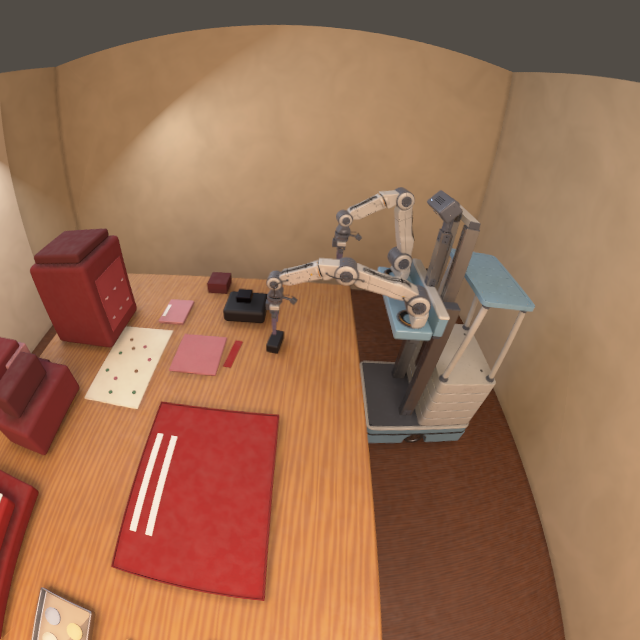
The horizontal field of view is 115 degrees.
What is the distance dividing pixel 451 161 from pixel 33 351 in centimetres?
419.7

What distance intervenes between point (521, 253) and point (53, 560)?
3.145 metres

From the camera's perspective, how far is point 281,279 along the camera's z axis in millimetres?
1265

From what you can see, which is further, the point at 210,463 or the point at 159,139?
the point at 159,139

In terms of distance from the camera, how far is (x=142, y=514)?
0.810 meters

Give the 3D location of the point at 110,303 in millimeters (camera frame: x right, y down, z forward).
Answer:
(-1020, -80, 1324)

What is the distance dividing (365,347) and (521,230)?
159.3cm

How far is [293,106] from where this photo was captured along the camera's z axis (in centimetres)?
215.5

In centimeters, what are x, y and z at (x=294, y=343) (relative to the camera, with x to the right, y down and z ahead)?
(-12.4, 11.5, 155.1)

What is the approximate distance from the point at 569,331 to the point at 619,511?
3.624ft

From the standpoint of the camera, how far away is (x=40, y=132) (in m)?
1.767

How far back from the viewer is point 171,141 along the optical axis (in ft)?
7.481

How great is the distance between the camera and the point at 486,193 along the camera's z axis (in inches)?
100.20

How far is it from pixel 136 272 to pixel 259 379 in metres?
2.630

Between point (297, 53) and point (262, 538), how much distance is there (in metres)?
2.935

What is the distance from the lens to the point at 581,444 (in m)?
1.291

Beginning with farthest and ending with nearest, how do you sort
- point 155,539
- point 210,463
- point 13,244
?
point 13,244, point 210,463, point 155,539

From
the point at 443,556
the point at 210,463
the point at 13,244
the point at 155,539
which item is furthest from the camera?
the point at 13,244

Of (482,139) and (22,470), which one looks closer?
(22,470)

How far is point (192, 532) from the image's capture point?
80.2cm

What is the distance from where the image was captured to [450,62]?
184.0 cm

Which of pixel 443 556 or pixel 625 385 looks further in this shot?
pixel 443 556

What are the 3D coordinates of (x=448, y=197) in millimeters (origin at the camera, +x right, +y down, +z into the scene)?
(523, -499, 1163)
